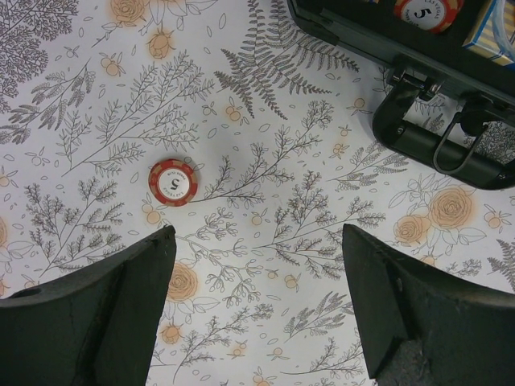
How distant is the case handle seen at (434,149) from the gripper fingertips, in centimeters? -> 18.3 centimeters
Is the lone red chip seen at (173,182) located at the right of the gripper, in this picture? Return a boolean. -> False
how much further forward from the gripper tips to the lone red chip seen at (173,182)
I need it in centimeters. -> 9.9 centimeters
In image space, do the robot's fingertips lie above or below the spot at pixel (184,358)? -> Above
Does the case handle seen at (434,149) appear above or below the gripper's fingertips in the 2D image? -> Above
